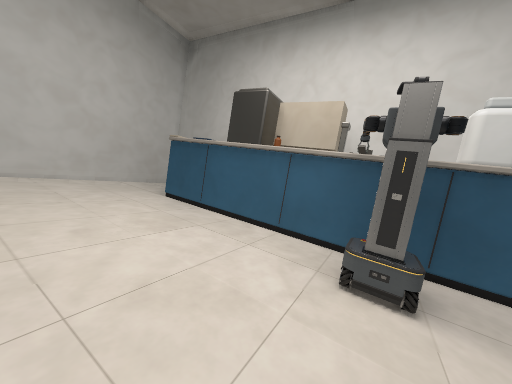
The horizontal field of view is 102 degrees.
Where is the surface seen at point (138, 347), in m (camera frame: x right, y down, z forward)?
(-0.383, 0.506, 0.677)

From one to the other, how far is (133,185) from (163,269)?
320.1cm

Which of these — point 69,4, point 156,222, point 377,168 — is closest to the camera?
point 377,168

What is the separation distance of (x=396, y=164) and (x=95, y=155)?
14.222 feet

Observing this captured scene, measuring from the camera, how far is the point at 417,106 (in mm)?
1146

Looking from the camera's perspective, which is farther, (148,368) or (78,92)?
(78,92)

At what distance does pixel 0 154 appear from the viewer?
2707mm

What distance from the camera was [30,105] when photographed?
2.846 meters

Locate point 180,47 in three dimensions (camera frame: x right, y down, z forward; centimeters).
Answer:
(-164.7, -315.1, 453.3)

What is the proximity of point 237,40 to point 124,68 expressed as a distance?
214.2 cm

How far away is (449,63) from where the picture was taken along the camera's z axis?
2461 millimetres

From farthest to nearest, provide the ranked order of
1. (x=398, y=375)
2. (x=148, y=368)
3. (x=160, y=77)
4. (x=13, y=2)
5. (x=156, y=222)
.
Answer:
(x=160, y=77) → (x=13, y=2) → (x=156, y=222) → (x=398, y=375) → (x=148, y=368)

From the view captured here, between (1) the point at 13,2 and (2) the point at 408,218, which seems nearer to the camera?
(2) the point at 408,218

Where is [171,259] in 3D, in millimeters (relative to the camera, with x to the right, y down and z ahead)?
(-526, 420, 1294)

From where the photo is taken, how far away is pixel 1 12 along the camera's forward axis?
2506 millimetres

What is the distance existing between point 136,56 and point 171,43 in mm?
905

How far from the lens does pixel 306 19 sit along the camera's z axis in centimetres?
333.4

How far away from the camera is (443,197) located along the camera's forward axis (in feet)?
5.189

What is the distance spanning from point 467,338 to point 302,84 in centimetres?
341.7

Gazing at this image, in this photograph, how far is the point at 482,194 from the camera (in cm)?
147.5

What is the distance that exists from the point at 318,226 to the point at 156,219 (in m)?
1.598

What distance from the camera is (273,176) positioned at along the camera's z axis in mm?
2310

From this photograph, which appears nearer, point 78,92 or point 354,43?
point 354,43
